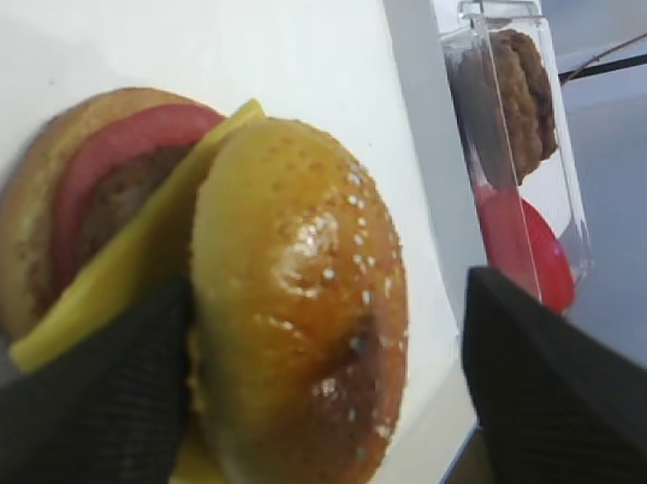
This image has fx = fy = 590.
Operator: How far into the scene is the spot at pixel 617,204, counting from the camera?
Robot: 154.8 centimetres
Operator: Report the depth value at the spot at pixel 497,351.
Robot: 10.3 centimetres
Operator: I'm wondering how far the spot at pixel 401,41 is from the spot at pixel 0,329.
Robot: 24.0 centimetres
Operator: Checking: how far is the spot at pixel 31,366 from my camera right now?
Robot: 10.5 centimetres
Operator: From this vantage point, how far off is the spot at pixel 509,233?
Robot: 32.2 centimetres
Operator: What's farther from the viewpoint: the spot at pixel 0,329 or the spot at pixel 401,41?
Robot: the spot at pixel 401,41
Operator: Could you tell me how far apart the spot at pixel 509,233 and the spot at pixel 617,204 really are?
Robot: 140.0 centimetres
Operator: How far does the camera sit from the spot at pixel 411,125?
Robot: 32.0 centimetres
